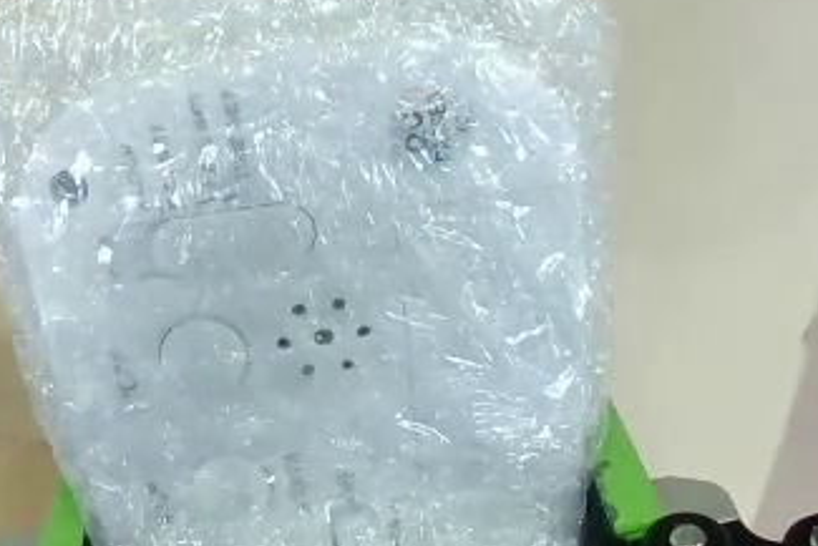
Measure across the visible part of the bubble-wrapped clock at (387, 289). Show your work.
Actual size ≈ 7.3 cm
Endpoints: (11, 314), (604, 275)
Size in the image = sqrt((604 - 11)^2 + (314 - 275)^2) = 594 px
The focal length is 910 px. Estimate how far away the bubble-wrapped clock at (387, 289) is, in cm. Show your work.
Depth = focal length * actual size / size in the image = 910 * 7.3 / 594 = 11.2 cm
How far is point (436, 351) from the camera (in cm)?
10.8
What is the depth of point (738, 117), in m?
0.233
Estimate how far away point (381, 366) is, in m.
0.109
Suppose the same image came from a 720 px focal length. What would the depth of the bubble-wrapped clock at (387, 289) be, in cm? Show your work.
Depth = focal length * actual size / size in the image = 720 * 7.3 / 594 = 8.8 cm
